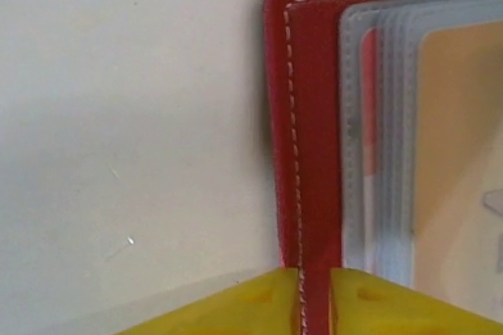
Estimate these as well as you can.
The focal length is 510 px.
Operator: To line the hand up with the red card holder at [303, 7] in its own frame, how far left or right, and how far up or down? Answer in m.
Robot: Move the gripper 0.002 m left and 0.051 m up.
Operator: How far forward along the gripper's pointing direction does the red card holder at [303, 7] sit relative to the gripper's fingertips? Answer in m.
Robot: Around 0.012 m forward.
